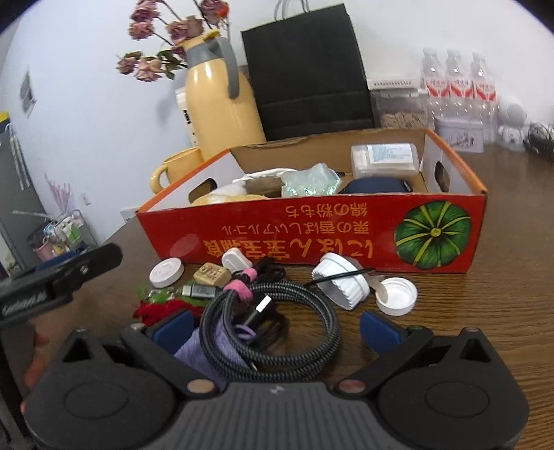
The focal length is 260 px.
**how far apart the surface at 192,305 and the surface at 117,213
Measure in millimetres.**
1341

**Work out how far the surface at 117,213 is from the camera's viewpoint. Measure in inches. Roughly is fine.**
48

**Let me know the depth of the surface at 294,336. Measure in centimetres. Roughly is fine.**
17

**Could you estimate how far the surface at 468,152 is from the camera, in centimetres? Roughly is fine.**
39

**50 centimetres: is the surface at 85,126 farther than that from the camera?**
yes

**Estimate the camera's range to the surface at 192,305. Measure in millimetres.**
178

